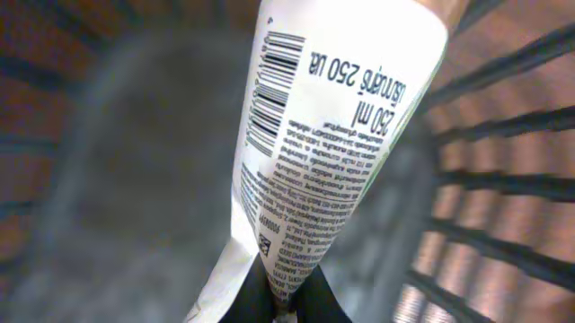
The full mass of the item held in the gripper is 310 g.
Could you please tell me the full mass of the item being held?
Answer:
310 g
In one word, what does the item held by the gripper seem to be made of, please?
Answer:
Plastic
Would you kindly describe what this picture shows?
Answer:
A black gripper holds a white tube with a barcode and printed text above a blurred dark basket-like container with bars or slots along its sides.
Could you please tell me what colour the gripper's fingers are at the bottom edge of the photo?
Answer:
Black
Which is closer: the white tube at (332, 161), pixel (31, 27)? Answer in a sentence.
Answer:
Comparing the white tube at (332, 161) with pixel (31, 27), the nearer to the camera is the white tube at (332, 161).
